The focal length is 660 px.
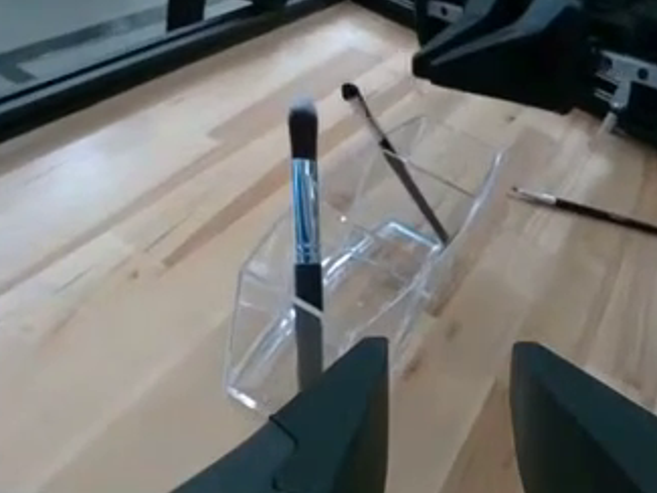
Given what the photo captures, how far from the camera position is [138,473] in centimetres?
27.0

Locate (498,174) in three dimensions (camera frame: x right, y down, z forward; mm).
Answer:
(134, -56, 504)

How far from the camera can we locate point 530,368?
0.092 m

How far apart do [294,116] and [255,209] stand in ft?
0.457

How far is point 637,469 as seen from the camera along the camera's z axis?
0.062 m

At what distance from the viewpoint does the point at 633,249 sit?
18.38 inches

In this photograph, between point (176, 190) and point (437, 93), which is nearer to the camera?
point (176, 190)

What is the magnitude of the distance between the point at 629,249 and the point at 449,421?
23.6 centimetres

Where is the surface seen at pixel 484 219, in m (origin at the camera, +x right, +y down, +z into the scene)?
(0.111, -0.019, 0.457)

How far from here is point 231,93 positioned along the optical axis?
0.516m

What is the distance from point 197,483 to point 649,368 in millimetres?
379

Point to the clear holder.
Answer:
[338, 296]

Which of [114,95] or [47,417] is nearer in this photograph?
[47,417]

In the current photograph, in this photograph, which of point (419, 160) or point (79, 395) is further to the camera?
point (419, 160)

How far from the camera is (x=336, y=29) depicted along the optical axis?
2.135 ft

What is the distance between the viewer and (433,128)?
543 millimetres

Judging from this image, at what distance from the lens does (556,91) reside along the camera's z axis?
325mm

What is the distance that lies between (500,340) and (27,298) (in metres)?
0.247
